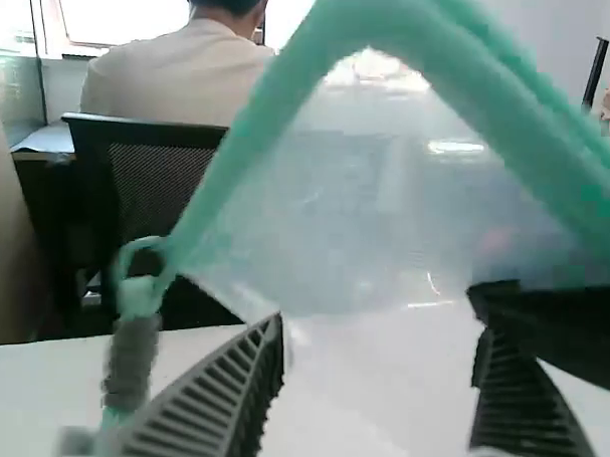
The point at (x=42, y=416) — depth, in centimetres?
43.2 centimetres

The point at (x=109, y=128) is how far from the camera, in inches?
25.3 inches

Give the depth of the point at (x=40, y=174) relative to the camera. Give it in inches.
55.2 inches

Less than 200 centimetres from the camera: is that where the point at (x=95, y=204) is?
yes

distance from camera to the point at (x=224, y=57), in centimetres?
79.4 centimetres

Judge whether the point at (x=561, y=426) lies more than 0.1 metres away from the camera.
no

